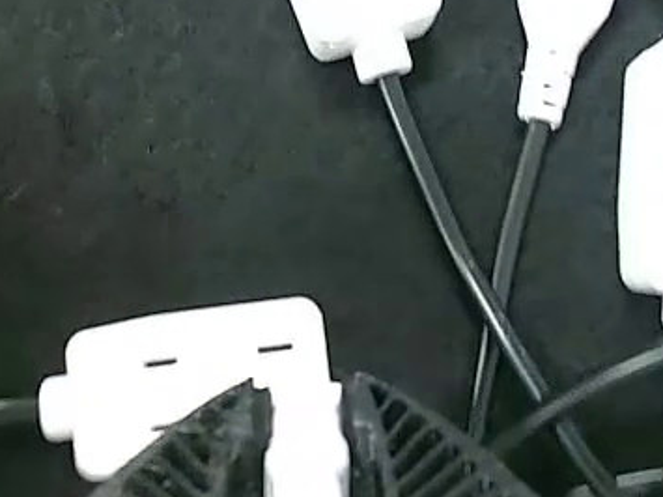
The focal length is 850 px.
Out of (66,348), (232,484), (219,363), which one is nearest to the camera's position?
(232,484)

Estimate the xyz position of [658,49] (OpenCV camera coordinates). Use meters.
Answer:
(0.064, -0.039, 0.167)

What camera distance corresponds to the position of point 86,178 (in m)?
0.18

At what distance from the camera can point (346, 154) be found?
0.602 feet

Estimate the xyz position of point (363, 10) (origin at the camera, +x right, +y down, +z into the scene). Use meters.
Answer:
(0.006, -0.048, 0.173)

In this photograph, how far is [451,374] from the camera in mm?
176

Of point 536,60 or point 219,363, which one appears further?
point 536,60

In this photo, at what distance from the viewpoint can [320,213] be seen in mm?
182

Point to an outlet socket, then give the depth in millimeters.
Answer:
(182, 380), 158 millimeters

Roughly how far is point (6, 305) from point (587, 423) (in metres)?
0.12

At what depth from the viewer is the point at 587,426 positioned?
17.3cm

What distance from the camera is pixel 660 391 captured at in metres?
0.17

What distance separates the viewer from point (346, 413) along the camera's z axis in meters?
0.13

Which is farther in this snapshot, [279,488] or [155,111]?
[155,111]

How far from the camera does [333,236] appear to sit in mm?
181

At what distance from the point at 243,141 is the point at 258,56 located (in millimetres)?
19

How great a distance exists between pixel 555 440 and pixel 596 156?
2.43 inches
